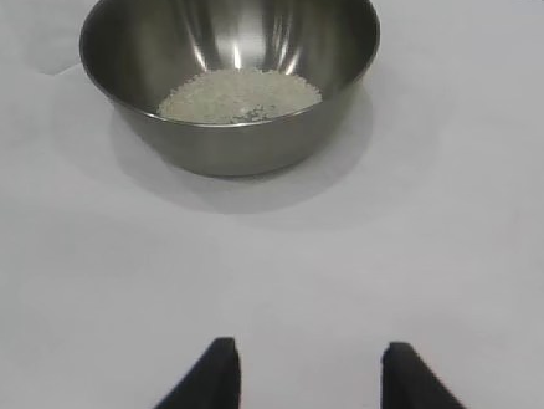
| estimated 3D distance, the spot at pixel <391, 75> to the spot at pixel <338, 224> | 15 cm |
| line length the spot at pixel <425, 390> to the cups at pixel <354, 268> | not found |
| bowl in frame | YES |
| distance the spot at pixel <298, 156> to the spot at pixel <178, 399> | 30 cm |
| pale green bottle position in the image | no pale green bottle in view |
